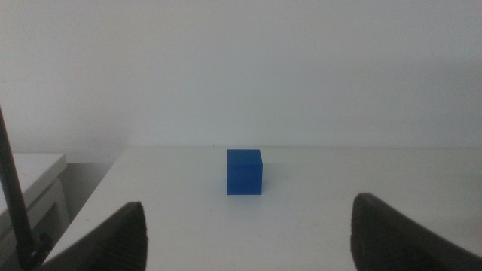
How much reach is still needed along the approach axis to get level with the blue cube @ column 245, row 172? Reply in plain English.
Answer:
The approach-axis offset between the TCP and the blue cube @ column 245, row 172 is 32.5 centimeters.
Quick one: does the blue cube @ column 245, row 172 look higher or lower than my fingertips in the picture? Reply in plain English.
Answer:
In the picture, the blue cube @ column 245, row 172 appears higher than the fingertips.
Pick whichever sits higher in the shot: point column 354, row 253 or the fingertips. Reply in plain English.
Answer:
The fingertips are higher in the shot.
